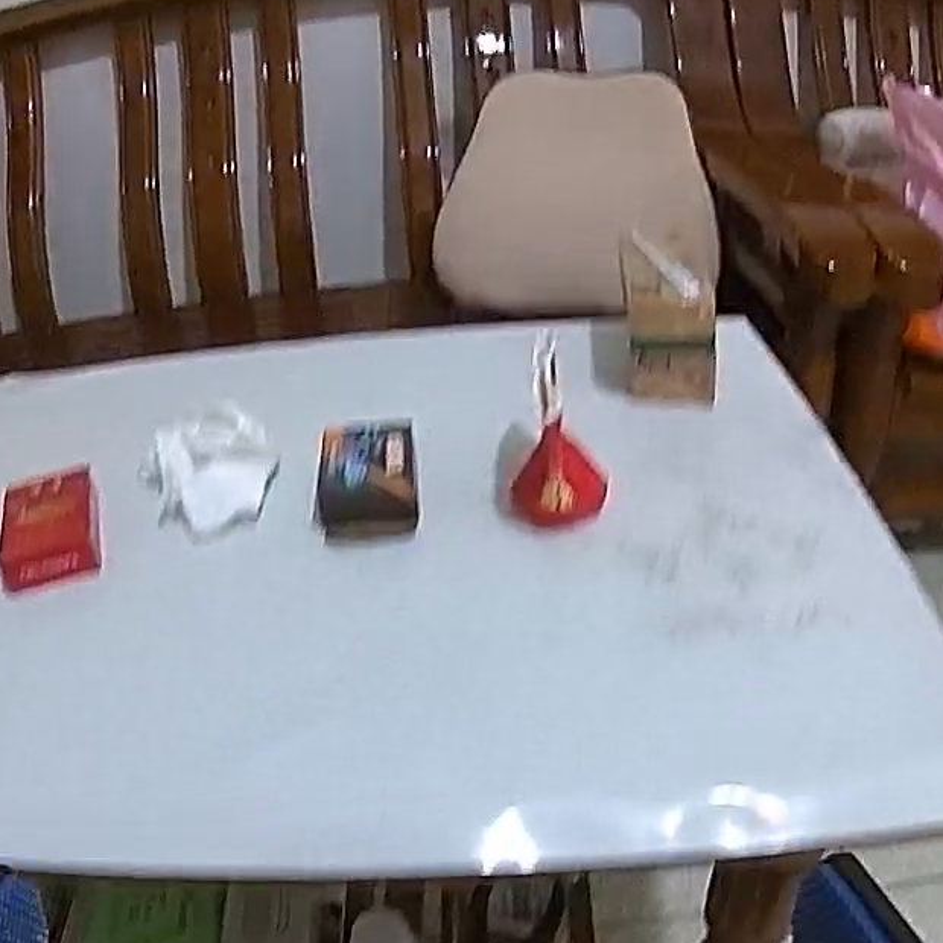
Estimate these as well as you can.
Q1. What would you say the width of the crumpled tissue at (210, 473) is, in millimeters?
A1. 72 millimeters

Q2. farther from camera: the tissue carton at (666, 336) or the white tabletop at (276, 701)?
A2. the tissue carton

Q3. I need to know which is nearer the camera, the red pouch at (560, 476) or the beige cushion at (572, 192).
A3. the red pouch

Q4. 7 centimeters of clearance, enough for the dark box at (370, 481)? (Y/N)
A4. Y

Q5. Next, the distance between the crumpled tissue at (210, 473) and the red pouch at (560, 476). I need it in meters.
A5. 0.197 meters

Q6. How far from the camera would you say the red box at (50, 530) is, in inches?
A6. 19.2 inches

